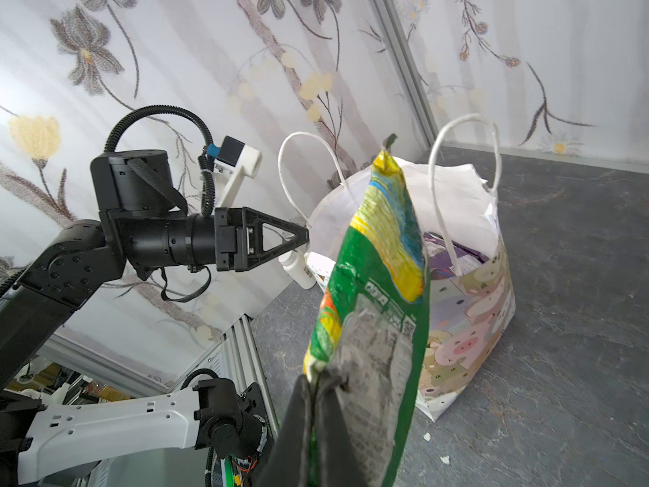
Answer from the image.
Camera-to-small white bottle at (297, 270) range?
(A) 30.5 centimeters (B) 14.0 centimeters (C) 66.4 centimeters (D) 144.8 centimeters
C
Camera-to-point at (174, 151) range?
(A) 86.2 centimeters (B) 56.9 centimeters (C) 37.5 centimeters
B
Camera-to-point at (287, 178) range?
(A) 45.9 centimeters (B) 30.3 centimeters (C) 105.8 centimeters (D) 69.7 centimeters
D
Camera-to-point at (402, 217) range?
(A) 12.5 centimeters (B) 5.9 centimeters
A
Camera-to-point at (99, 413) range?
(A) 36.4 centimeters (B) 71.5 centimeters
A
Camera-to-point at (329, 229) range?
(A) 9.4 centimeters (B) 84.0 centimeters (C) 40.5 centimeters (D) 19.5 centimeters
C
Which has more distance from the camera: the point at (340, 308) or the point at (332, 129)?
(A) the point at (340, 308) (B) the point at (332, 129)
B
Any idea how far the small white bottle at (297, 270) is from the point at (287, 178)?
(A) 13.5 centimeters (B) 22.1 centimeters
B
